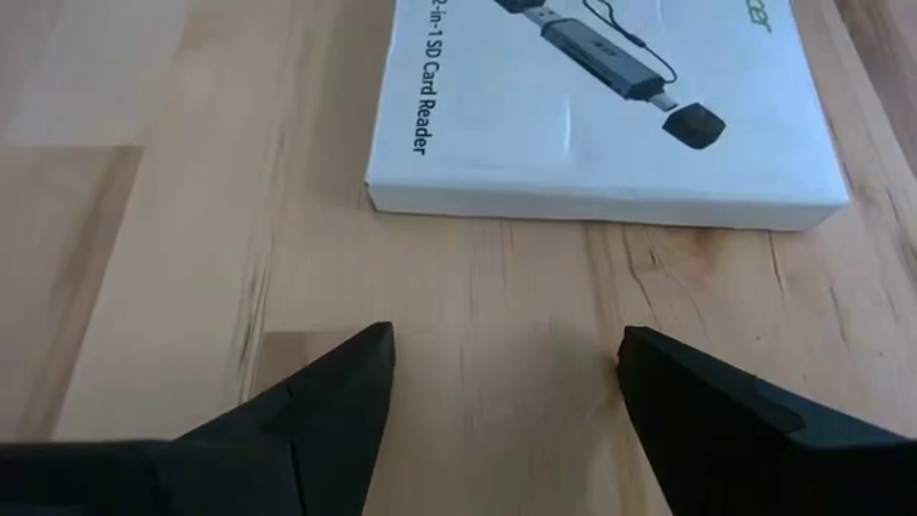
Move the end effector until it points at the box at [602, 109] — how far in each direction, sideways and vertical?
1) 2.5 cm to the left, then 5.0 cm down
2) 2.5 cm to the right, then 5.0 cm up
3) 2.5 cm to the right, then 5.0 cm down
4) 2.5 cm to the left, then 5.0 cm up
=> 2
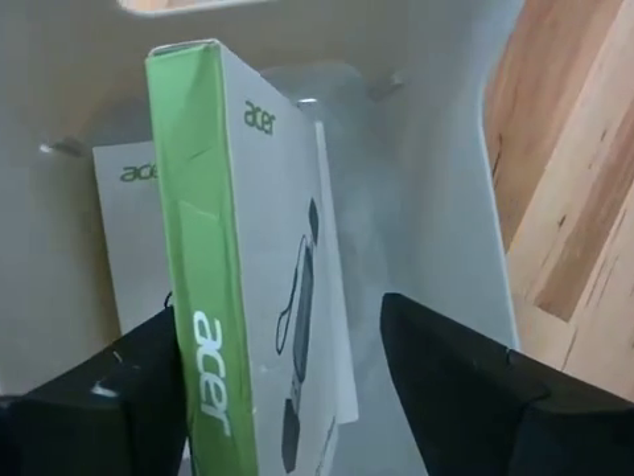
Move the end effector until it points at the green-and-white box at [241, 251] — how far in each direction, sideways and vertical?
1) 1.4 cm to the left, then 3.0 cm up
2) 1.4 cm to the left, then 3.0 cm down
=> 1
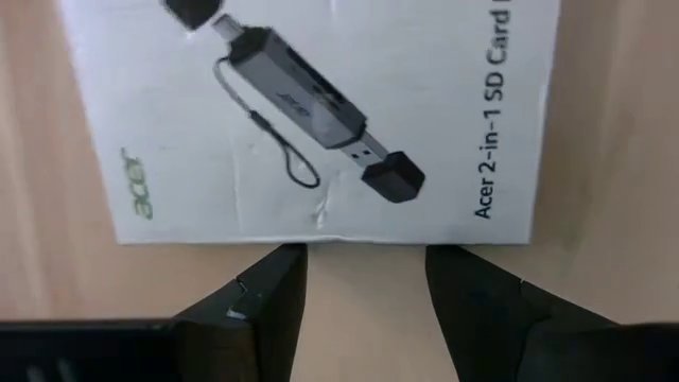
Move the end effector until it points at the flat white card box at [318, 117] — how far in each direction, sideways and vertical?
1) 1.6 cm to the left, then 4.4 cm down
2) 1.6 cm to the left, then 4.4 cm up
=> 2
